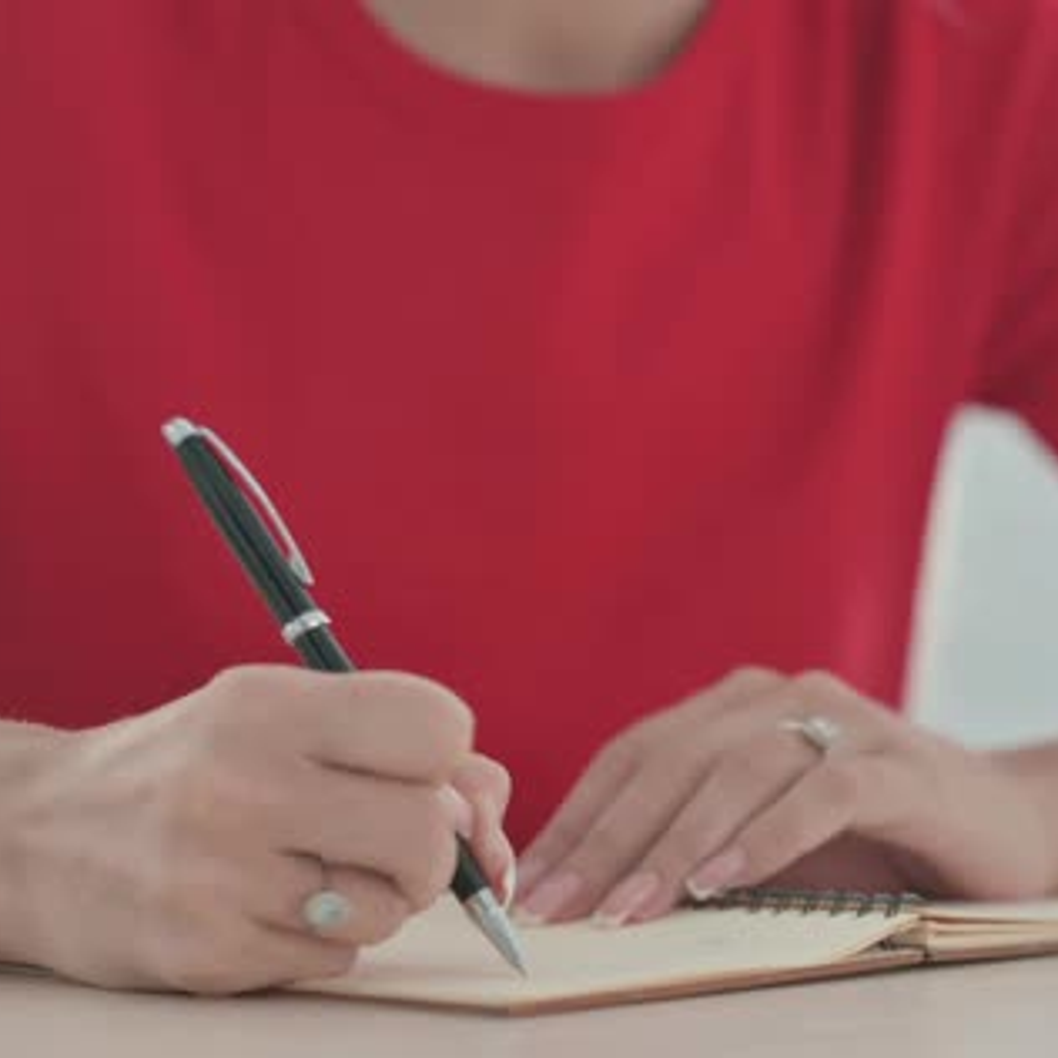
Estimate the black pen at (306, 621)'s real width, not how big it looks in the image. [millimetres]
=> The black pen at (306, 621): about 9 millimetres.
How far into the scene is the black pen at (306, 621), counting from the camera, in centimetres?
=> Depth: 81.3 centimetres.
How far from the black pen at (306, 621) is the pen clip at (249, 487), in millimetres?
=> approx 36 millimetres
